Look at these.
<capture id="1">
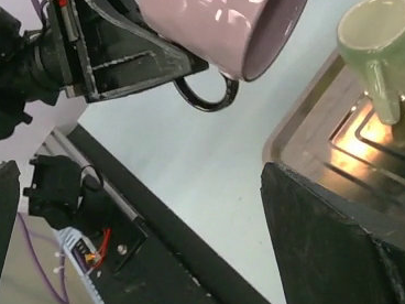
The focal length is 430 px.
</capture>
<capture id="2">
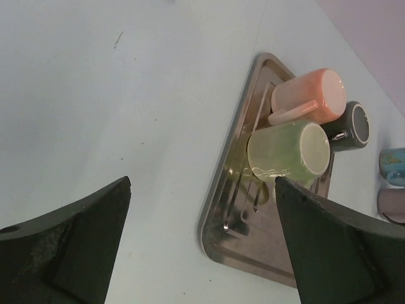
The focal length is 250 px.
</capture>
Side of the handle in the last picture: right.
